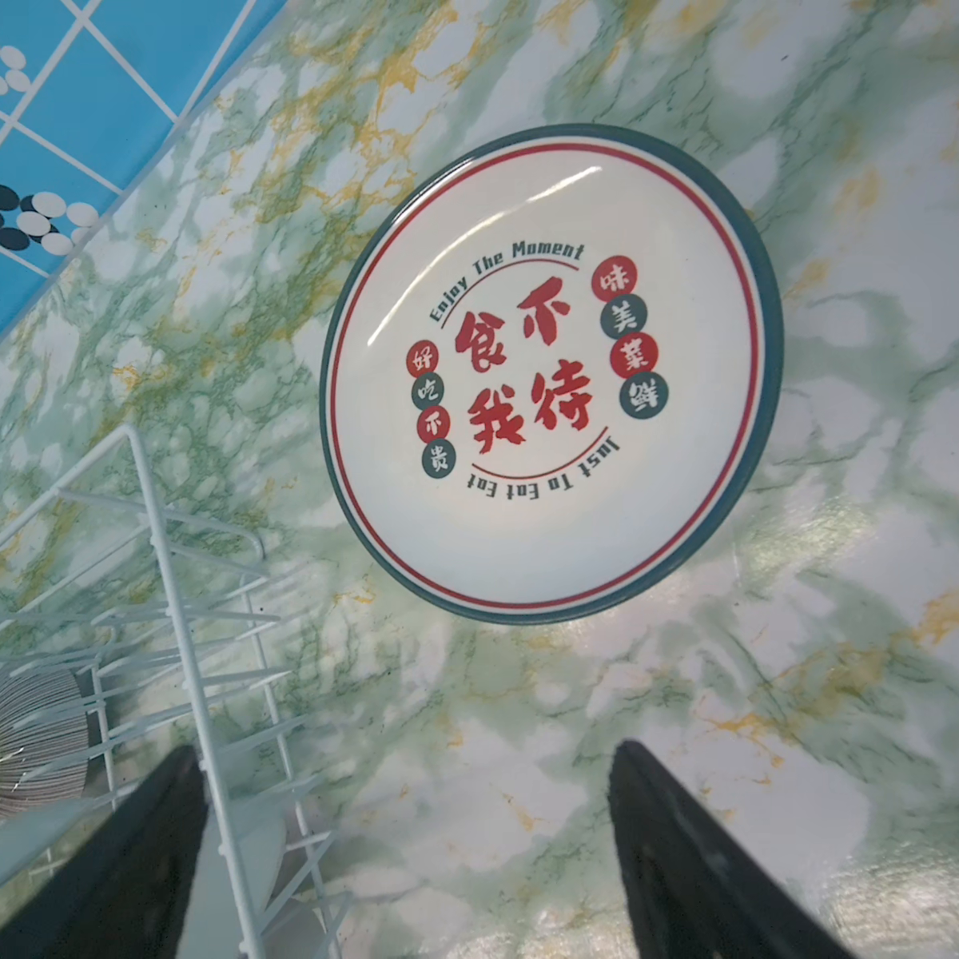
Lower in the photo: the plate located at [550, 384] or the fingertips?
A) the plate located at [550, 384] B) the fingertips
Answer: B) the fingertips
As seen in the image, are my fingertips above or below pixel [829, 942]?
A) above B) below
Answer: A) above
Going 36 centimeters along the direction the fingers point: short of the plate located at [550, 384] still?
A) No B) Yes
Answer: A) No
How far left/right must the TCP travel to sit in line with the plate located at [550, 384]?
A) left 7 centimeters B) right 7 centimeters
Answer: B) right 7 centimeters
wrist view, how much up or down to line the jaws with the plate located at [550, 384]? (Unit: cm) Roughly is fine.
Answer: up 1 centimeter
